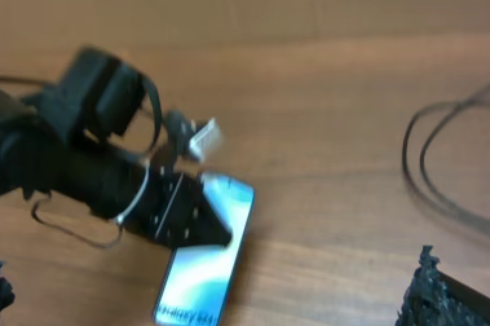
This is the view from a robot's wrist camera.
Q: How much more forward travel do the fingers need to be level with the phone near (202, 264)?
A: 27 centimeters from the fingertips.
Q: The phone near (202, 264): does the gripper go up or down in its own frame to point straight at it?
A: Go down.
